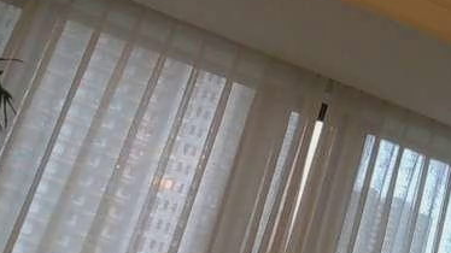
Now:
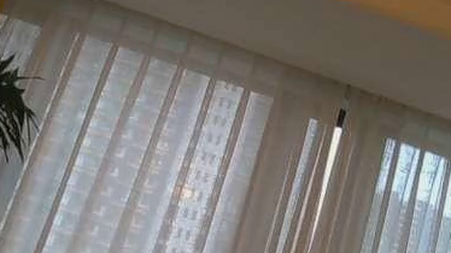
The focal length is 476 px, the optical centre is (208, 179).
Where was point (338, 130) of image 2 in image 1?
[319, 124]
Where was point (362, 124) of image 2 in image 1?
[343, 119]
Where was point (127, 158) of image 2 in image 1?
[107, 147]
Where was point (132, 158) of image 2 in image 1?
[110, 147]
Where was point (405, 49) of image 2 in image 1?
[388, 46]
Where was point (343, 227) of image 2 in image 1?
[321, 221]
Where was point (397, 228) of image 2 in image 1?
[374, 223]
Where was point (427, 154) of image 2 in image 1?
[406, 151]
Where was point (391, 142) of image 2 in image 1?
[371, 138]
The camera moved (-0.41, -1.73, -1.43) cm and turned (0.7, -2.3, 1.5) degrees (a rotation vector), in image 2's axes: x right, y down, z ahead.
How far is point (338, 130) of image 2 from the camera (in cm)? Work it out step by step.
Same point in image 1: (319, 124)
Lens distortion: small
Without the rotation = (319, 124) rotated by (-0.7, 2.3, -1.5) degrees = (338, 126)
Parallax in y = 126 - 130 = -4 px, too small to triangulate
Estimated depth ≈ 271.2 cm
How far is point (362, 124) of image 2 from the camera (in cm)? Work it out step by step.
Same point in image 1: (343, 119)
Lens distortion: small
Without the rotation = (343, 119) rotated by (-0.7, 2.3, -1.5) degrees = (362, 120)
Parallax in y = 120 - 124 = -4 px, too small to triangulate
Estimated depth ≈ 273.8 cm
